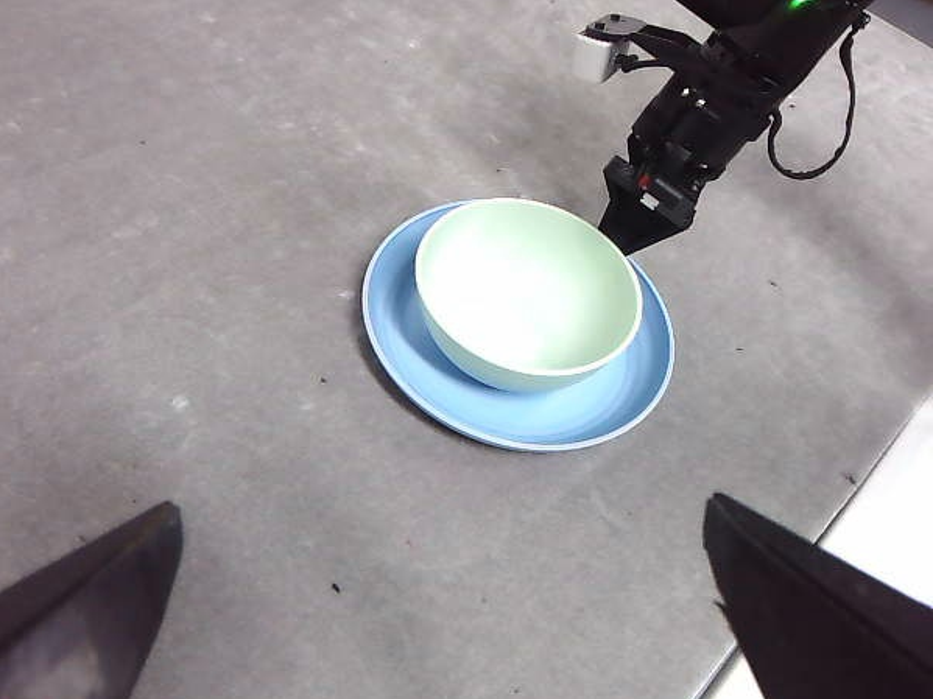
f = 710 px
Could you say whether the blue plate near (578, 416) or the bowl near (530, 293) is closer to the end effector tips?
Answer: blue plate
